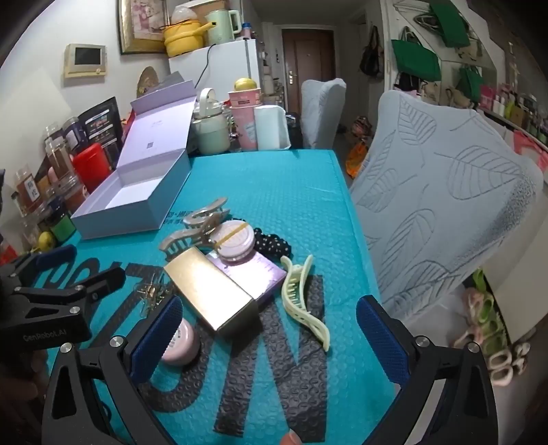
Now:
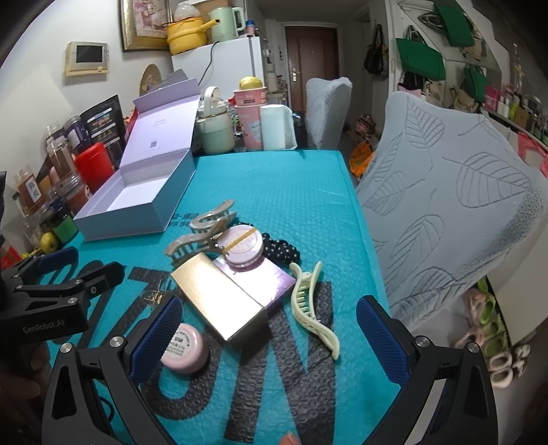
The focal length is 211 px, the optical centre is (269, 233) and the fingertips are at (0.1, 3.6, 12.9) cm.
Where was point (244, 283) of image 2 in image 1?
[235, 276]
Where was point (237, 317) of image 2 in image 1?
[228, 309]
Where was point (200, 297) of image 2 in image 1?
[192, 290]
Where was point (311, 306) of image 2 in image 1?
[301, 298]
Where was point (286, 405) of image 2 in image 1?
[277, 397]
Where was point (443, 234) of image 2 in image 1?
[435, 227]
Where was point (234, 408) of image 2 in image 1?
[224, 401]
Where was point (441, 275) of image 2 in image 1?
[435, 267]
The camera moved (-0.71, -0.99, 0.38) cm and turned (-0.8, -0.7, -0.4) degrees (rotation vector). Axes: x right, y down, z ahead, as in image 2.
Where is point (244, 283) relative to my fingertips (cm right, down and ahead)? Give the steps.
Match in image 1: (235, 276)
Lens distortion: small
Corrected for the turn = (235, 276) rotated by (0.8, 0.7, 0.4) degrees = (237, 273)
Parallax in y = 273 - 283 = -10 px
Pixels from centre = 273 - 233 = 40 px
Depth = (focal length · move down - pixels from centre · move ahead) / parallax = (211 · (-0.99) - 40 · 0.38) / (-10) = (-208.89 - 15.2) / (-10) = -224.09 / (-10) = 22.4 cm
Right of the camera ≈ -2.8 cm
Down from the camera ≈ 5.4 cm
From the fingertips = (right, down, depth) - fingertips = (-2.8, 5.4, 22.4) - (0.1, 3.6, 12.9) = (-2.9, 1.8, 9.5) cm
Would the fingertips close on that exact spot? no
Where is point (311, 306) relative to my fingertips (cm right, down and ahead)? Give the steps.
Match in image 1: (301, 298)
Lens distortion: too large to triangulate
Estimated depth ≈ 18.4 cm
Right of the camera ≈ 3.8 cm
Down from the camera ≈ 6.8 cm
From the fingertips = (right, down, depth) - fingertips = (3.8, 6.8, 18.4) - (0.1, 3.6, 12.9) = (3.7, 3.2, 5.5) cm
Would the fingertips close on that exact spot? no
